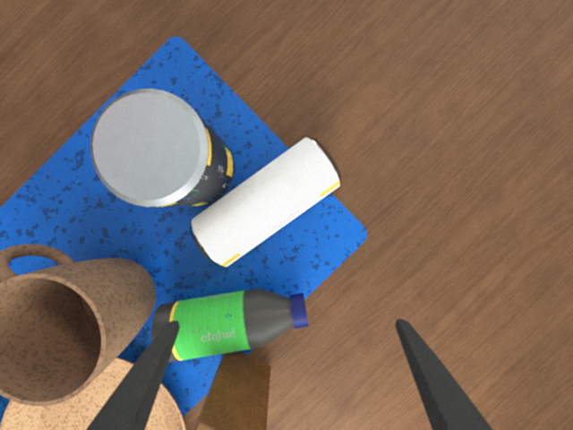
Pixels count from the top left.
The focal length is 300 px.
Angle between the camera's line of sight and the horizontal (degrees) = 88
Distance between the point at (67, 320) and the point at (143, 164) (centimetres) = 19.4
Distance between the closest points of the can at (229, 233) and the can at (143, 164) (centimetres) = 0.4
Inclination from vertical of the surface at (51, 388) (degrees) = 1
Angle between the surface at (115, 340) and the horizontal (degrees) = 89
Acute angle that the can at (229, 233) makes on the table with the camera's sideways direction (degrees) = 36
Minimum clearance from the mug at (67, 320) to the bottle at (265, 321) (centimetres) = 1.0
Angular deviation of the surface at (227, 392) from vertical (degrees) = 0
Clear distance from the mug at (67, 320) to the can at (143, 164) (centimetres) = 6.8
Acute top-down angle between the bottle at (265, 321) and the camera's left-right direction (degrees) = 9
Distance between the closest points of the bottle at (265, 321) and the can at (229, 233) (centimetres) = 2.5
